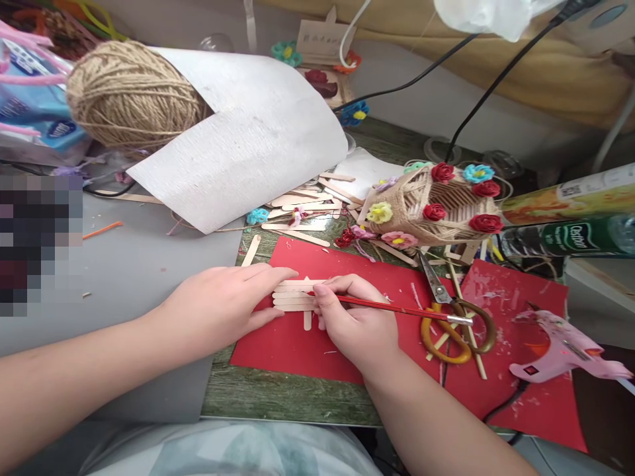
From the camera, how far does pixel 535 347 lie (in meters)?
0.387

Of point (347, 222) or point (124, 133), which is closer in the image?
point (124, 133)

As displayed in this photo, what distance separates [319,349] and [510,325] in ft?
1.095

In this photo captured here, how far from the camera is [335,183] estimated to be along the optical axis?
32.8 centimetres

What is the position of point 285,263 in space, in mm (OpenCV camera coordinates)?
(-44, 45, 273)

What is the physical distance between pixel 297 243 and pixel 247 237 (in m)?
0.069

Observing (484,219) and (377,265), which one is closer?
(484,219)

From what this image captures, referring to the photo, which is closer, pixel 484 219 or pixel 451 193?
pixel 484 219

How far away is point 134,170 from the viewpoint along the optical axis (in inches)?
6.13

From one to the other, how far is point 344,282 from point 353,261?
0.256 feet

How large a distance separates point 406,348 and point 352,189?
31.6 centimetres

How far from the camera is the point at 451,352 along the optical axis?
13.55 inches

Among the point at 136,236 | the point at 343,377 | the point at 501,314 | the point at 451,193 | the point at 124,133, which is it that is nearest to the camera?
the point at 124,133

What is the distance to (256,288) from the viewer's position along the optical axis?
18.2 cm

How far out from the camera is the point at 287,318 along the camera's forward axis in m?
0.258

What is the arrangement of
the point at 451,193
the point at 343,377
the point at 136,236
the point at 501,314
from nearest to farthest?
the point at 136,236 < the point at 343,377 < the point at 451,193 < the point at 501,314

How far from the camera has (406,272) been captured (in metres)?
0.343

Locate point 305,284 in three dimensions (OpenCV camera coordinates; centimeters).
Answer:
(-1.7, 8.1, 27.4)

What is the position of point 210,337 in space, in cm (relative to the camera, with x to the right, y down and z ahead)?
(-8.8, 11.0, 15.6)

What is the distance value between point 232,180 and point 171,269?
0.497 feet

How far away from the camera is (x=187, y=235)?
0.227 metres

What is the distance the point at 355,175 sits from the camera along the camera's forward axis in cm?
34.5

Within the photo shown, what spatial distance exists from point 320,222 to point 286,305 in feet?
0.511
